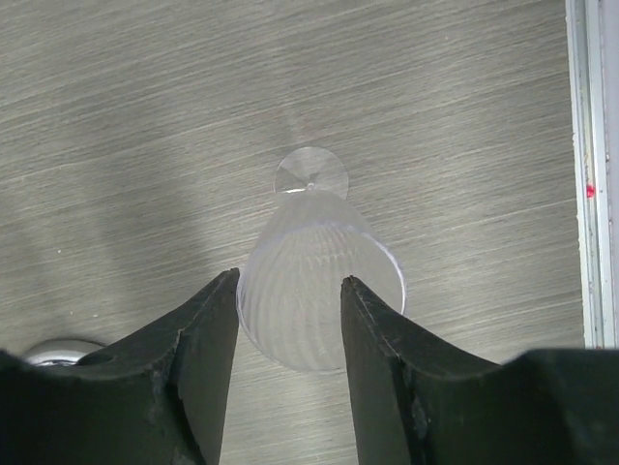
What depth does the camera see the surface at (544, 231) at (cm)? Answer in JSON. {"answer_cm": 34.8}
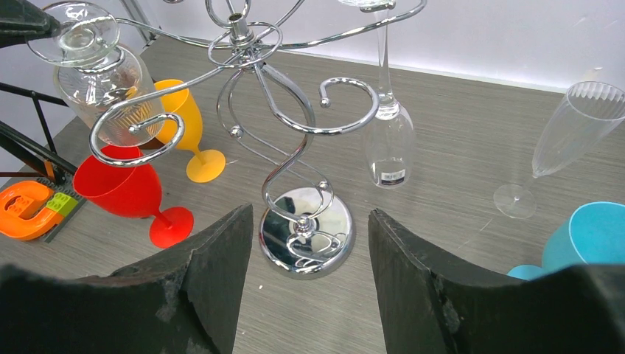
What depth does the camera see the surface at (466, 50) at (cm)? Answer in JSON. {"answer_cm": 62.8}
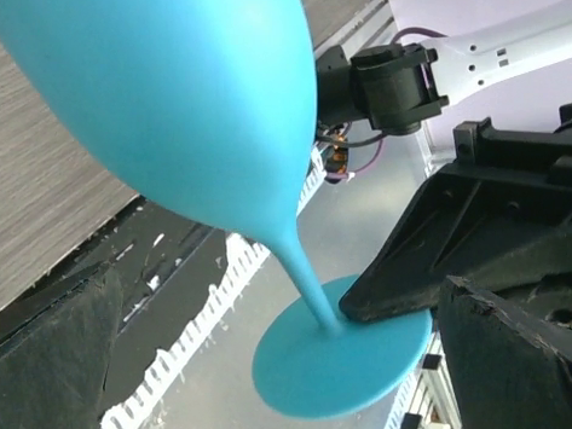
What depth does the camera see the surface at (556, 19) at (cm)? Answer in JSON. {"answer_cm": 47.3}
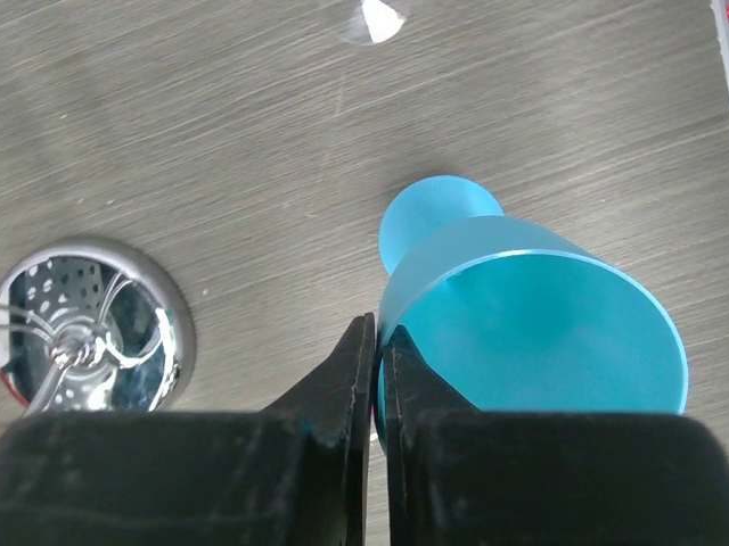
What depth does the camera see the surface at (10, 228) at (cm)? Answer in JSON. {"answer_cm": 36.8}
